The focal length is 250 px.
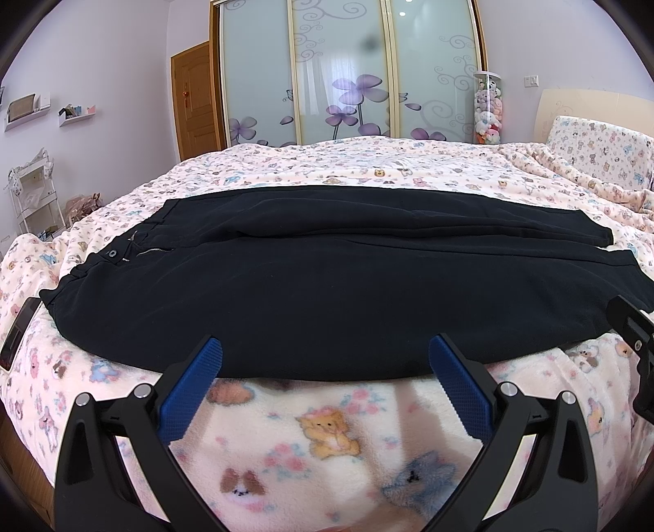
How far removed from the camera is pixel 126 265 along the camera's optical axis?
26.8 centimetres

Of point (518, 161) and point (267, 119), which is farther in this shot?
point (267, 119)

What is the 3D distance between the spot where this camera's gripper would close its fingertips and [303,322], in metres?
0.039

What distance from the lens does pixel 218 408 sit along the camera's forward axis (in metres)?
0.110

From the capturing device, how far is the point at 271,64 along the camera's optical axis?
65.17 inches

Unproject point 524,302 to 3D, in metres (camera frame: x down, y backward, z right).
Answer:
(0.030, -0.166, 0.171)

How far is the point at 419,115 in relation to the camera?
1781 mm

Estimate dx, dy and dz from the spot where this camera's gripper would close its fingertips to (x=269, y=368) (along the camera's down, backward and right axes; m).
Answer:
(0.023, -0.001, -0.032)

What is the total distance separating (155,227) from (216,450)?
1.351ft

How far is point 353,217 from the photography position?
27.8 centimetres

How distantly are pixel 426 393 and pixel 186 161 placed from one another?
1026 mm

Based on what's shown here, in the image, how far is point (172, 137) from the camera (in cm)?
255.1

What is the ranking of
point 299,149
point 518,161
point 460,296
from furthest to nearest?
1. point 299,149
2. point 518,161
3. point 460,296

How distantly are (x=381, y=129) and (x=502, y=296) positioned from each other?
2138 millimetres

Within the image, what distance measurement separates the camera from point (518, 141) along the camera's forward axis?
50.52 inches

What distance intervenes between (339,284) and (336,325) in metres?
0.046

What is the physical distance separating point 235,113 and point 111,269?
2303 millimetres

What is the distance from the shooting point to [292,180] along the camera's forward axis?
21.66 inches

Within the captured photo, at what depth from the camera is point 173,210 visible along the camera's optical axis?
436mm

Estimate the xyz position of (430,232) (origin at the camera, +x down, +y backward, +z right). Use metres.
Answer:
(-0.040, -0.270, 0.120)

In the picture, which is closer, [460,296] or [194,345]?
[194,345]

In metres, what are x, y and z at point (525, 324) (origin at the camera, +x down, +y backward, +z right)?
(0.044, -0.143, 0.153)

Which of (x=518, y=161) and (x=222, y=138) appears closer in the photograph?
(x=518, y=161)

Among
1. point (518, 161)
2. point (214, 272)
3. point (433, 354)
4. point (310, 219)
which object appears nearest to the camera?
point (433, 354)

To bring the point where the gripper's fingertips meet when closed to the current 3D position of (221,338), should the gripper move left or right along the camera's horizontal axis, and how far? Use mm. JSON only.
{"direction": "left", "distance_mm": 69}

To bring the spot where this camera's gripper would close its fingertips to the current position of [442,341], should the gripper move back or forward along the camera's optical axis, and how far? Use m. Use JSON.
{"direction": "back", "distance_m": 0.031}

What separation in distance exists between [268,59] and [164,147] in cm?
176.1
